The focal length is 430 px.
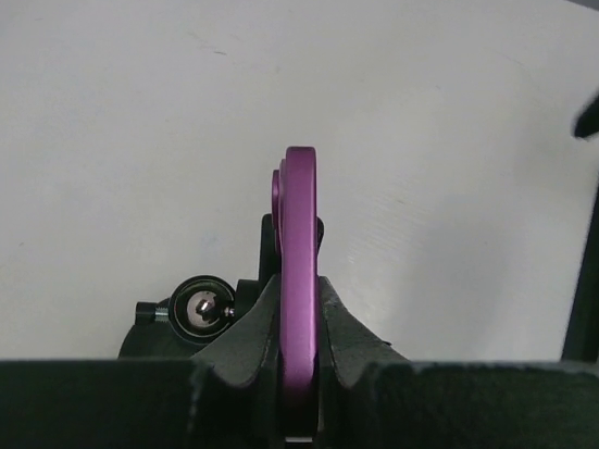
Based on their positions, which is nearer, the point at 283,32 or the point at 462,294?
the point at 462,294

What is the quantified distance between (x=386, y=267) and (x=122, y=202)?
24.2 centimetres

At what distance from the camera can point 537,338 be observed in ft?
1.130

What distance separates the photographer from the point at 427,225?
0.387 metres

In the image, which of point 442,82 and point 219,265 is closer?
point 219,265

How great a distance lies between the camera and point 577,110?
18.02 inches

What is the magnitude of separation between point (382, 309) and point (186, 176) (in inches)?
8.43

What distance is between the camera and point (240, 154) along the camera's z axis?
1.359 ft

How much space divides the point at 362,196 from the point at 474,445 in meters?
0.374

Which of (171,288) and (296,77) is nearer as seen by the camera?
(171,288)

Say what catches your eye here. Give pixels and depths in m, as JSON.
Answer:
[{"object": "phone", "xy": [299, 219], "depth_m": 0.104}]

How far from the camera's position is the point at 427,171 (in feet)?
1.358

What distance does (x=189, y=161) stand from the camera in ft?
1.341

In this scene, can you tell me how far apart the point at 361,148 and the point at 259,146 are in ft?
0.330

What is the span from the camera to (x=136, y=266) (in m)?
0.359

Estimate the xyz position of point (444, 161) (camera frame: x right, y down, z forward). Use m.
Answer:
(0.143, -0.062, 0.420)

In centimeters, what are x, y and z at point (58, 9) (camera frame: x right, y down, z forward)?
(-27.6, -24.6, 49.4)

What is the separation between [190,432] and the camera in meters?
0.035
